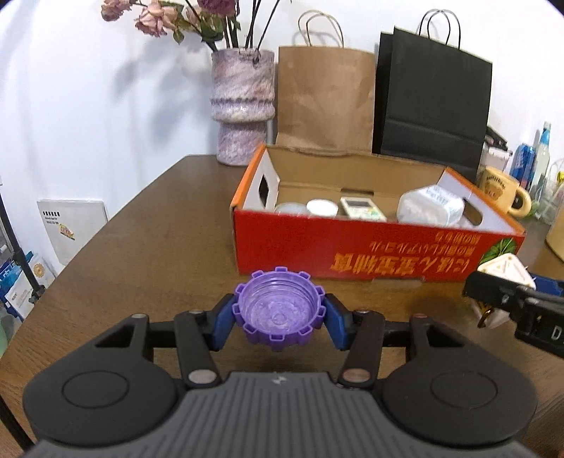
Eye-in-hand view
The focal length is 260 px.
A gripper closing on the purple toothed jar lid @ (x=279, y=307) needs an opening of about 1.8 in.
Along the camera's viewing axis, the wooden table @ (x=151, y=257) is 10.4 in out.
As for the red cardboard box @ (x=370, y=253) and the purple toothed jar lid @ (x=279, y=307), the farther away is the red cardboard box.
